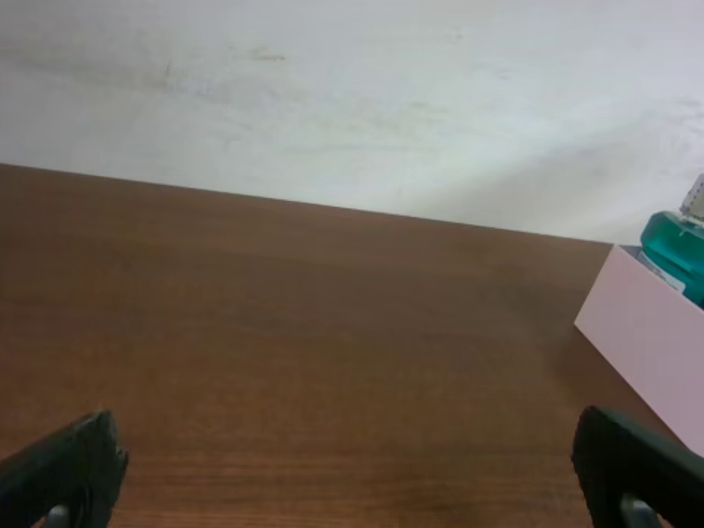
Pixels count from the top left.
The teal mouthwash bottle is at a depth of 37.9 centimeters.
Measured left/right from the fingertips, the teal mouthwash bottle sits 26.7 centimeters right.
